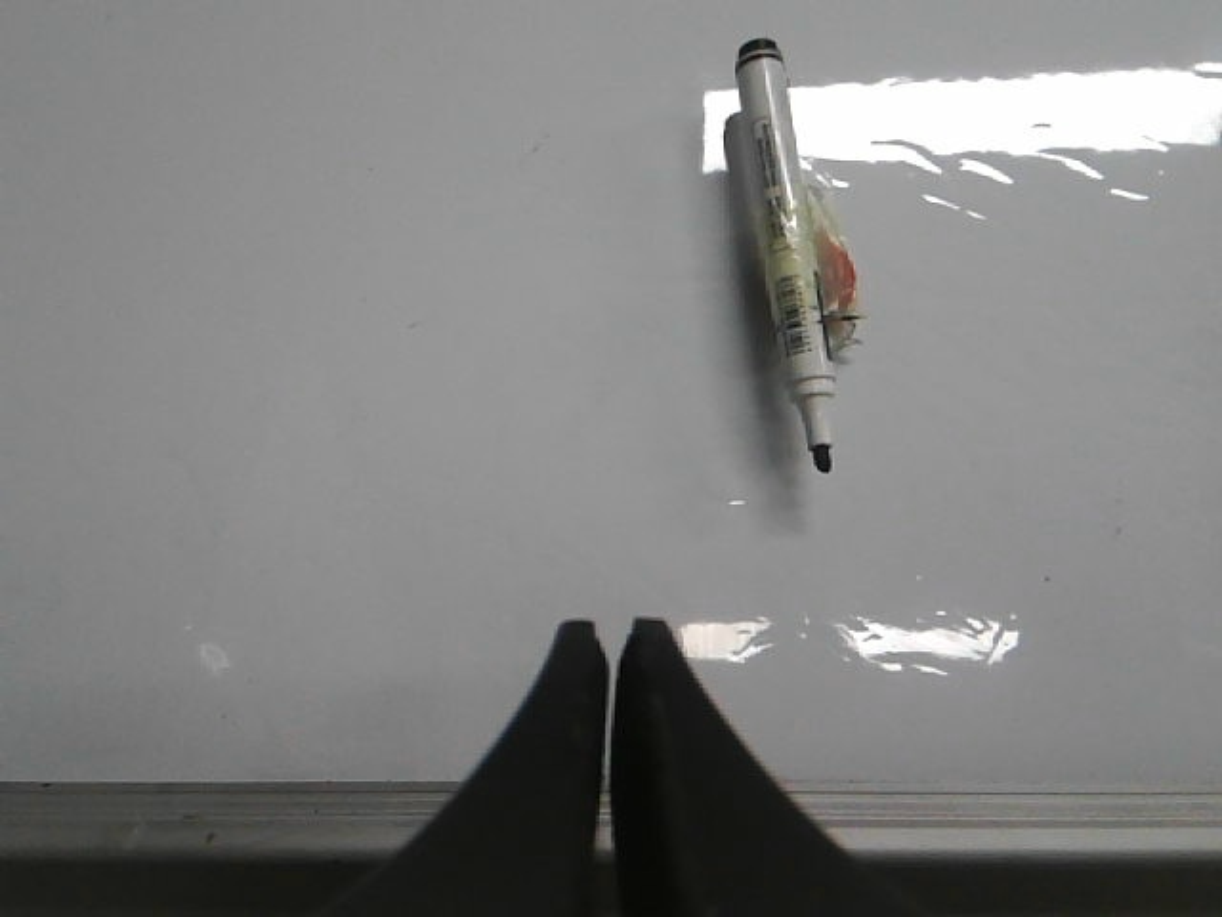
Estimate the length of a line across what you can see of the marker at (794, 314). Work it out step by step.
True size ≈ 13.5 cm
Edge pixels: (743, 45), (825, 471)
Size in the image = √((825 − 743)² + (471 − 45)²) = 434 px
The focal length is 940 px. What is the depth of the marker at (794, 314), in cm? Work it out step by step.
Distance from the camera = focal length × true size / size in the image = 940 × 13.5 / 434 = 29.2 cm
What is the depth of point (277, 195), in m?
0.31
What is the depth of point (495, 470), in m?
0.28
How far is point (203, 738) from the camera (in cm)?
26.1
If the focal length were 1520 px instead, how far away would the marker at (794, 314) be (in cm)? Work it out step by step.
Distance from the camera = focal length × true size / size in the image = 1520 × 13.5 / 434 = 47.3 cm
